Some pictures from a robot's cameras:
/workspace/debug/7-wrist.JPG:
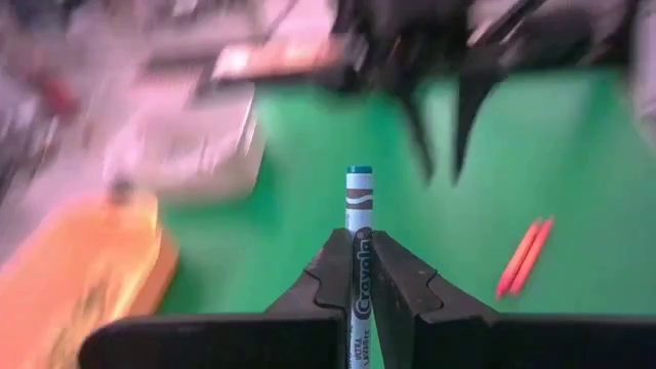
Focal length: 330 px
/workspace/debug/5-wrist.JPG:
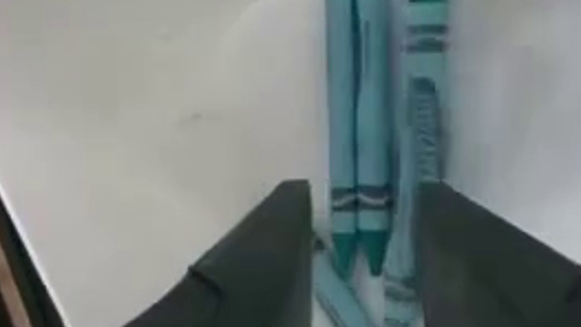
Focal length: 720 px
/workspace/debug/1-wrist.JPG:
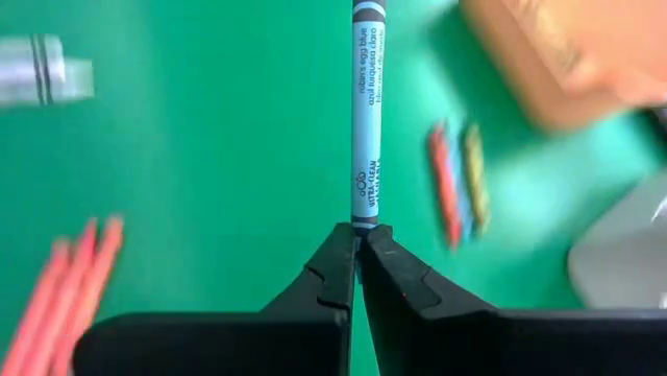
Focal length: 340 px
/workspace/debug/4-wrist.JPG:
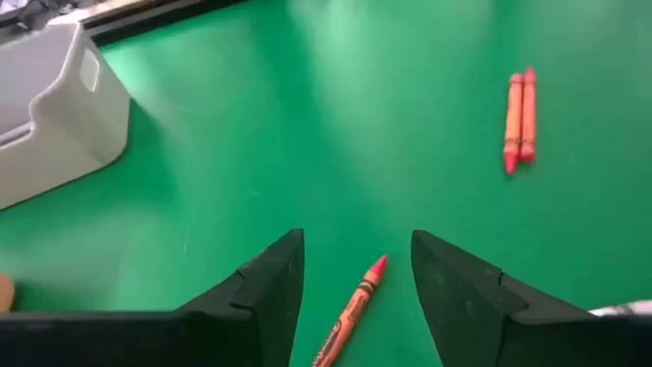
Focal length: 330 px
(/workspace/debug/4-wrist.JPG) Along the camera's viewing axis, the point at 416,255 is 10.1 centimetres out.
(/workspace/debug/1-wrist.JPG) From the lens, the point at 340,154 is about 24.0 centimetres away.
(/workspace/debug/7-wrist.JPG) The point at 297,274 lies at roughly 35.9 centimetres from the camera.
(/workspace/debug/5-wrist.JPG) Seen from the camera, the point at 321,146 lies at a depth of 19.6 centimetres.
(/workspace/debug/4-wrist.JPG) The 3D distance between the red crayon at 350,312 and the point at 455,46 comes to 25.1 centimetres.
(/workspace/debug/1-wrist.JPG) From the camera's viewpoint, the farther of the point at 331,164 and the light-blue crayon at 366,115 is the point at 331,164.
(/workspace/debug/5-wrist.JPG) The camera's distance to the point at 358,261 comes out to 19.5 centimetres.
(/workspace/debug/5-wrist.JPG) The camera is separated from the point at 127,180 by 18.7 centimetres.
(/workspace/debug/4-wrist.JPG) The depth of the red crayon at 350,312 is 17.8 centimetres.
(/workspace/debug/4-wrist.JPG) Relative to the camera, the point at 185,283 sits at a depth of 21.6 centimetres.
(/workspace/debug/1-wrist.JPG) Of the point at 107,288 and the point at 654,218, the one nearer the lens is the point at 107,288.
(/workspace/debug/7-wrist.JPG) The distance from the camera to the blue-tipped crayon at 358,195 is 10.1 centimetres.
